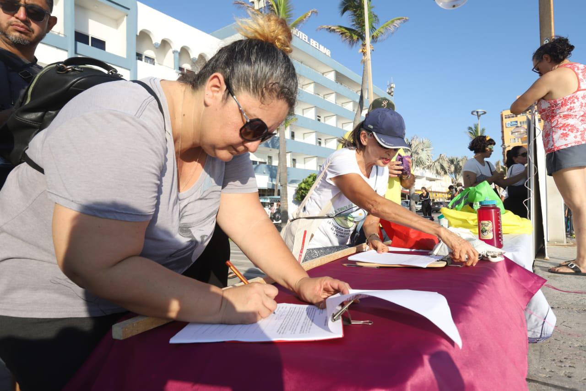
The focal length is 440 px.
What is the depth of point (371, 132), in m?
1.825
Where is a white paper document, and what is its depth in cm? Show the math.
Position in the image: (319, 320)
Opposite edges: (169, 341), (448, 305)
Span in the image = √((448 − 169)² + (341 − 305)²) = 281 px
Physical span ≈ 45.7 cm
Depth = focal length × physical span ÷ span in the image = 440 × 45.7 ÷ 281 = 71.6 cm
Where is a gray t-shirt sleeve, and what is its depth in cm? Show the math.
Position in the image: (105, 165)
Opposite edges: (42, 151), (159, 177)
Span in the image = √((159 − 42)² + (177 − 151)²) = 120 px
Physical span ≈ 19.7 cm
Depth = focal length × physical span ÷ span in the image = 440 × 19.7 ÷ 120 = 72.2 cm
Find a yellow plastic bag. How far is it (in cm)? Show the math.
Position in the image: (472, 220)
Opposite edges: (439, 211), (532, 226)
Span in the image = √((532 − 439)² + (226 − 211)²) = 94 px
Physical span ≈ 45.7 cm
Depth = focal length × physical span ÷ span in the image = 440 × 45.7 ÷ 94 = 213.9 cm
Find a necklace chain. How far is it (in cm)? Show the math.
Position in the image: (179, 150)
Opposite edges: (184, 90), (184, 188)
Span in the image = 188 − 90 = 98 px
Physical span ≈ 22.5 cm
Depth = focal length × physical span ÷ span in the image = 440 × 22.5 ÷ 98 = 101.0 cm
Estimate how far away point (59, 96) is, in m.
0.928
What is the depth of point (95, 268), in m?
0.696
